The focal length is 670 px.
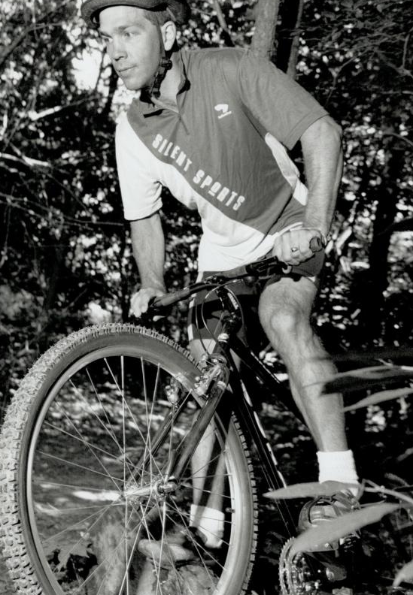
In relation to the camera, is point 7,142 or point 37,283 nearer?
point 7,142

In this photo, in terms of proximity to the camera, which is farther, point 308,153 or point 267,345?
point 267,345

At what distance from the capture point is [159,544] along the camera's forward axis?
6.94ft

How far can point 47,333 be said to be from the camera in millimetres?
6589

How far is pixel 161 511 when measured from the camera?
2058 mm

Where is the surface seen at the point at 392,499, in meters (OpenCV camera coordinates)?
(0.65, 0.71, 2.33)

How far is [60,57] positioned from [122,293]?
345 cm

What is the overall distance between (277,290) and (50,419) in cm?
447

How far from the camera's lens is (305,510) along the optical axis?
1.91m

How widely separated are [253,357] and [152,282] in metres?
0.51

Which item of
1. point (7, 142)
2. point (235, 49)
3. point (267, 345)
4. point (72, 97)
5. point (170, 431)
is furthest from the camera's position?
point (72, 97)

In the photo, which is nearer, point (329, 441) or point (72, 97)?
point (329, 441)

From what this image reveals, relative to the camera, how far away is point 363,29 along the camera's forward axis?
4.45 metres

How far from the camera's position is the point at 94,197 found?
7.89 metres

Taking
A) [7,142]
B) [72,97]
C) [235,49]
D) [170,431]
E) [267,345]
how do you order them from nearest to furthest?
[170,431], [235,49], [267,345], [7,142], [72,97]

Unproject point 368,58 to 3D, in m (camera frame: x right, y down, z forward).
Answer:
(1.04, -1.53, 4.43)

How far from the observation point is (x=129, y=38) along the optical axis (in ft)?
7.56

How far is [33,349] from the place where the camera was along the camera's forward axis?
254 inches

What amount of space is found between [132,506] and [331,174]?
1.15m

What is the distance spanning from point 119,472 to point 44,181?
3.19 m

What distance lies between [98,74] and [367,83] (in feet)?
12.4

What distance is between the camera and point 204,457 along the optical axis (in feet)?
7.10

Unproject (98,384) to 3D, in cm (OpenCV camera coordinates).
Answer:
(-130, 105, 799)
